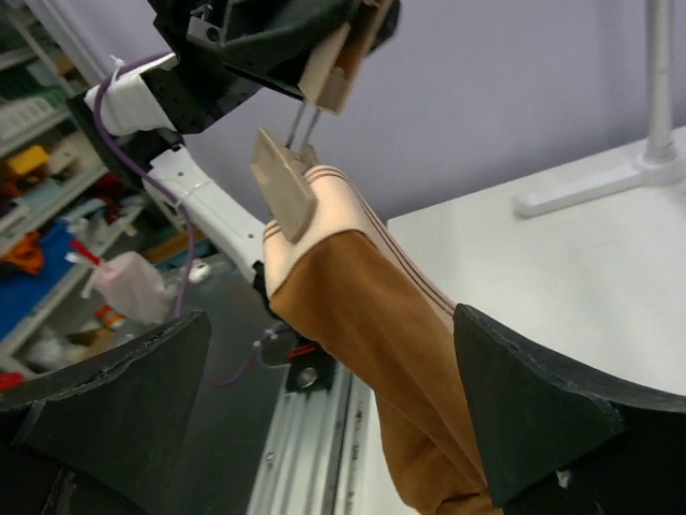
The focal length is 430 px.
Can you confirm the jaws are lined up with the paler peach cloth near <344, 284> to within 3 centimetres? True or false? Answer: true
